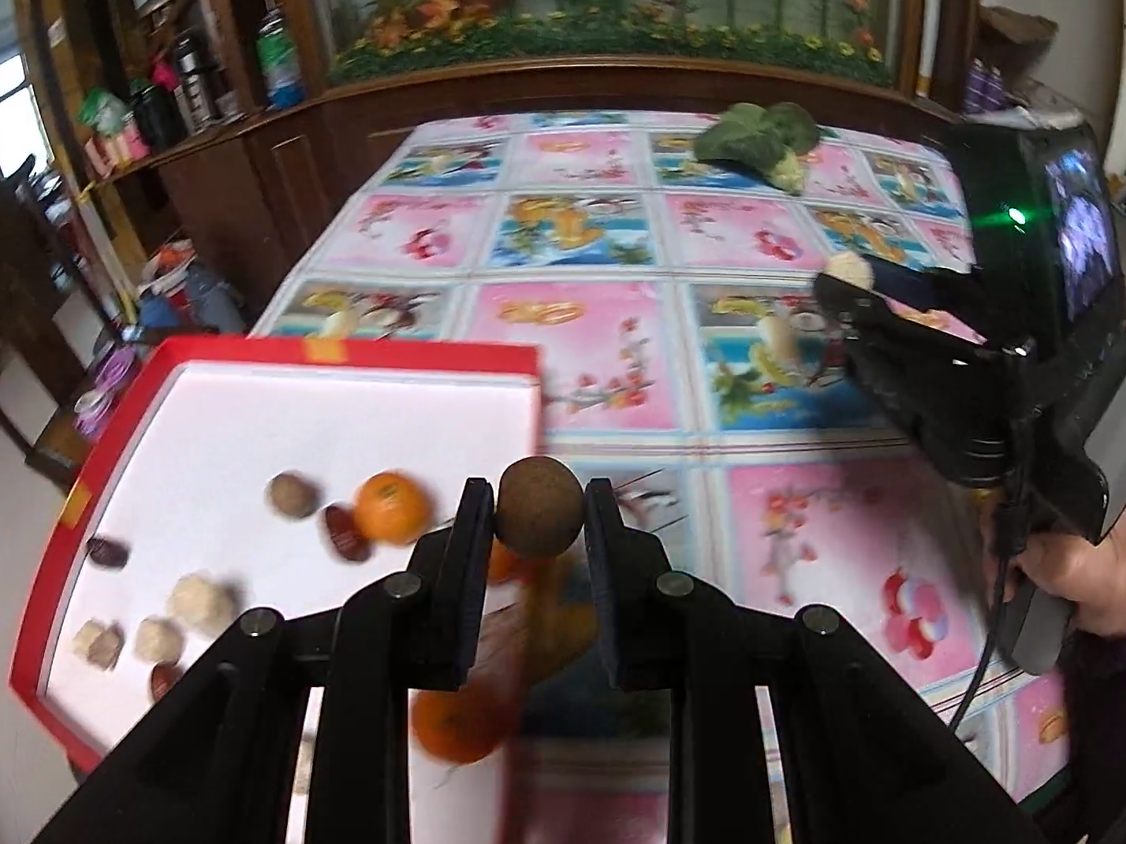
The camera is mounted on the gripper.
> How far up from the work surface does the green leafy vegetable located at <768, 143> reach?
It stands 0.075 m high.
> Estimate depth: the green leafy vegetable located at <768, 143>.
The camera is 0.410 m from the green leafy vegetable located at <768, 143>.
